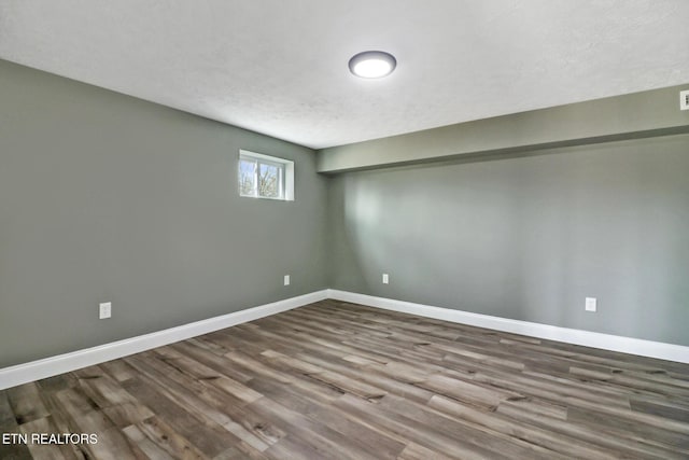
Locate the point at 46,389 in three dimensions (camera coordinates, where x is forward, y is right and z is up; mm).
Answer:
(2094, -2017, -1079)

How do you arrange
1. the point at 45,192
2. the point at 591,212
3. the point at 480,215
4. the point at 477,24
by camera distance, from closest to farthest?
the point at 477,24 < the point at 45,192 < the point at 591,212 < the point at 480,215

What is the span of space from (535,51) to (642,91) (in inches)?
52.0

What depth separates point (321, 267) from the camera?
474 centimetres

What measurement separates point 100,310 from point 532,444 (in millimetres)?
3163

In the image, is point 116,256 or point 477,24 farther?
point 116,256

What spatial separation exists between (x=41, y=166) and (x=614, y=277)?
4.86m

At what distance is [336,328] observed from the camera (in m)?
3.48

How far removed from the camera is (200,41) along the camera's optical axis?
189 centimetres

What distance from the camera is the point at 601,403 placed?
1979 mm

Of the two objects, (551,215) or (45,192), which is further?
(551,215)

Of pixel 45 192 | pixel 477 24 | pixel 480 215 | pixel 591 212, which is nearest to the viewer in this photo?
pixel 477 24

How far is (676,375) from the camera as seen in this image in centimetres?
236

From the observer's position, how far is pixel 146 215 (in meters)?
2.84

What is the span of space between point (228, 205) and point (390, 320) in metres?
2.34

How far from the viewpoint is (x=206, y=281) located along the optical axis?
329cm

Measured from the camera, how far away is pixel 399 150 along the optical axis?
3803 mm

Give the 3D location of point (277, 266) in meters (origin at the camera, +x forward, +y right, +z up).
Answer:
(4.06, -0.88, -0.48)

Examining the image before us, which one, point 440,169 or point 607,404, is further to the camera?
point 440,169

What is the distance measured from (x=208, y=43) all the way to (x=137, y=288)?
2.14 m

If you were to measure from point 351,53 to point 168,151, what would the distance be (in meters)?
2.03

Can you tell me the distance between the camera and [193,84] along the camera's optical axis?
247cm

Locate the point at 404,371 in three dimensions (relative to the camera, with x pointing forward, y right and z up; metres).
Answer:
(2.43, 0.47, -1.11)
